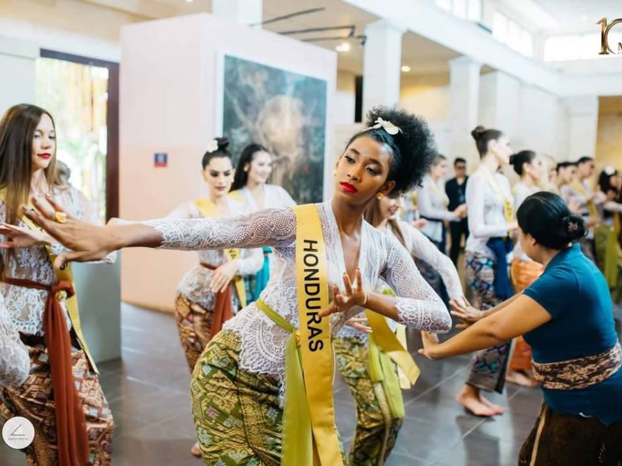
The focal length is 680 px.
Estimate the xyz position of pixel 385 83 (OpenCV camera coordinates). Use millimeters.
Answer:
(1087, -2183, 9948)

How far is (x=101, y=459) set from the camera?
2.74m

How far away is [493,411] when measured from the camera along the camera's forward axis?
4421 mm

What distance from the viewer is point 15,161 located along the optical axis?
8.94 feet

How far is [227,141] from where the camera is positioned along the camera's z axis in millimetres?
4089

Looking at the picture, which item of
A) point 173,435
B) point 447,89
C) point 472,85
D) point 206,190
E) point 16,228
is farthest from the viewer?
point 447,89

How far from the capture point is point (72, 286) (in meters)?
2.81

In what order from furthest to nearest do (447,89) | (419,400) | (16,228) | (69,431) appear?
(447,89) > (419,400) > (69,431) > (16,228)

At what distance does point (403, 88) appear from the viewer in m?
15.7

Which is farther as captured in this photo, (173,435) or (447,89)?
(447,89)

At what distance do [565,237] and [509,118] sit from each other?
39.8ft

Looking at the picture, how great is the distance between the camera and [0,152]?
2731mm

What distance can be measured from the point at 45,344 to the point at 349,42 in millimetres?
9827

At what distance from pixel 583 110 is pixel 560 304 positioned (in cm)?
1444

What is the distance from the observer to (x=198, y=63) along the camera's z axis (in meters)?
6.66

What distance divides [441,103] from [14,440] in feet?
45.5

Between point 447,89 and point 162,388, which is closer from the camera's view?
point 162,388

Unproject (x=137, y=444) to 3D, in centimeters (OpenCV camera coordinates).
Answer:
(-95, 116, 376)

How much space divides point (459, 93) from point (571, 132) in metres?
4.66

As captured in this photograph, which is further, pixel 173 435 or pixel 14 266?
pixel 173 435

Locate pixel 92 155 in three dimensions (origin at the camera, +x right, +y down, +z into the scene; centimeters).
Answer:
(-303, -108, 955)

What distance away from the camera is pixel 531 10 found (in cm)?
1299

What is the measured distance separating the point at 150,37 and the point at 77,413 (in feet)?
17.2
